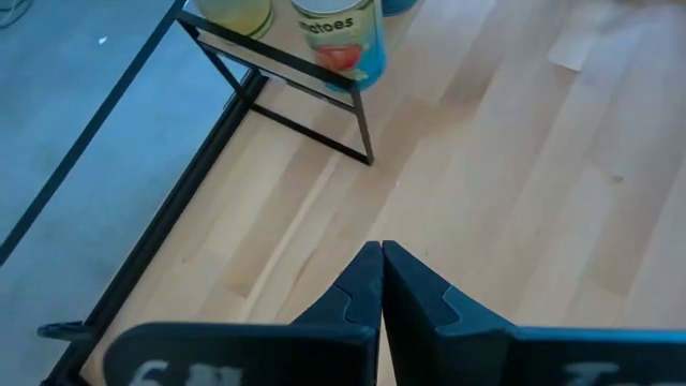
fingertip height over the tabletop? 320 mm
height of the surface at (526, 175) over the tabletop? 0 mm
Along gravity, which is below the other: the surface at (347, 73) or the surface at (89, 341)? the surface at (89, 341)
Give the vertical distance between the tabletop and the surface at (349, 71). 180 mm
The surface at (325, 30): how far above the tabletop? 227 mm
